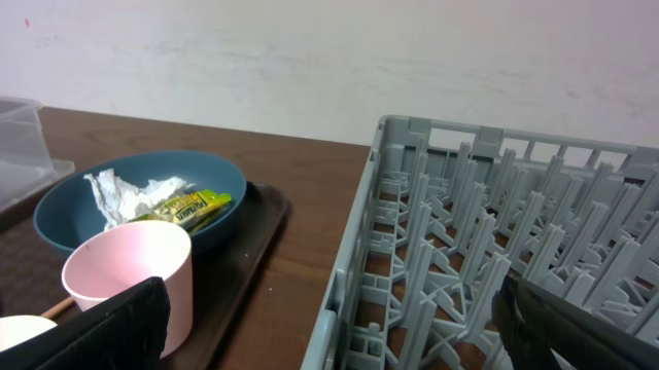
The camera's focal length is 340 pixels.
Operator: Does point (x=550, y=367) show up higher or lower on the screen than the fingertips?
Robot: lower
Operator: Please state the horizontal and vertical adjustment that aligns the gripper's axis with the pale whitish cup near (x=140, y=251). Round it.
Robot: left by 14 cm, then down by 8 cm
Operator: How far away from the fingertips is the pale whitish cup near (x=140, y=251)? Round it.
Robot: ~21 cm
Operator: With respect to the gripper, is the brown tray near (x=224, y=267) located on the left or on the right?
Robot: left
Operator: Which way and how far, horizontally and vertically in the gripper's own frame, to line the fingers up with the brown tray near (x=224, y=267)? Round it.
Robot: left by 10 cm, then down by 14 cm
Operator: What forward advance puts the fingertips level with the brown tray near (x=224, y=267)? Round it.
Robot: ~19 cm
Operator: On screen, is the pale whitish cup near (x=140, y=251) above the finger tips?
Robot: yes
